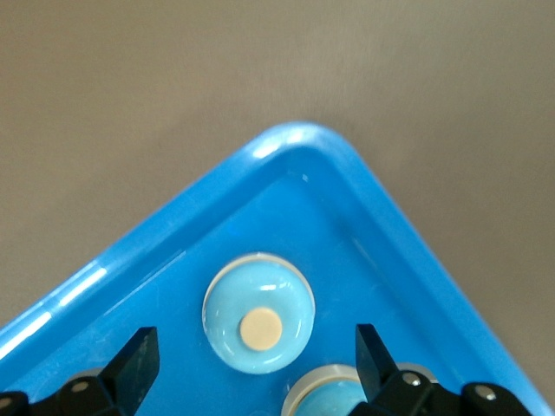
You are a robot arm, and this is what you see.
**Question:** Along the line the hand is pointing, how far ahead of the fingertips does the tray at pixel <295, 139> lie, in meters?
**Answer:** Along where the gripper points, the separation between its tips and the tray at pixel <295, 139> is 0.022 m.

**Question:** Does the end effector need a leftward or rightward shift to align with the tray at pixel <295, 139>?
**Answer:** The lateral correction needed for the tray at pixel <295, 139> is to the right.

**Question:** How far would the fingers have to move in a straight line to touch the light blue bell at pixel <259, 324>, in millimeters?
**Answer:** The gap from the gripper tips to the light blue bell at pixel <259, 324> is around 3 mm.

